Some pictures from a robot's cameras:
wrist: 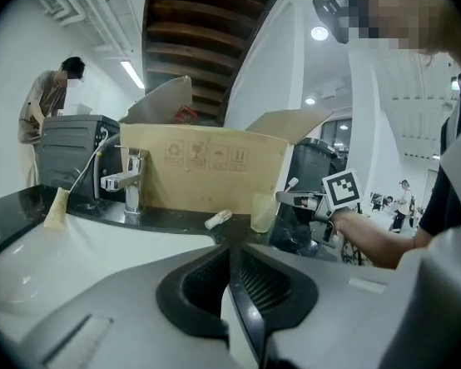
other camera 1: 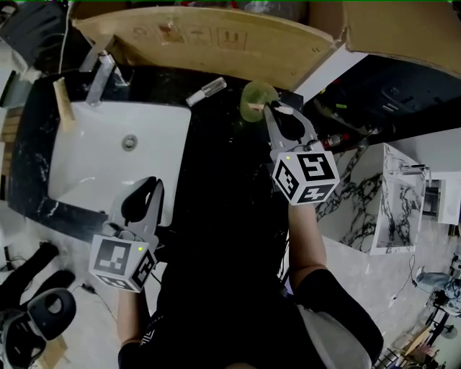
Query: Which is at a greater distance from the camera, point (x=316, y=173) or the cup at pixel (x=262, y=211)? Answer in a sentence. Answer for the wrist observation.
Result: Point (x=316, y=173) is the more distant one.
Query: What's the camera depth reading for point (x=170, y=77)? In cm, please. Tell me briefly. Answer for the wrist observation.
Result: 131 cm.
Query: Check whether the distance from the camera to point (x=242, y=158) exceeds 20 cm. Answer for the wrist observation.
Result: yes
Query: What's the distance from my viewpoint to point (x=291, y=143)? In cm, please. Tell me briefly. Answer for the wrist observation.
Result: 39 cm, roughly.
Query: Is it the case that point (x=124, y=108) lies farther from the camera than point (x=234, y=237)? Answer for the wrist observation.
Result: yes
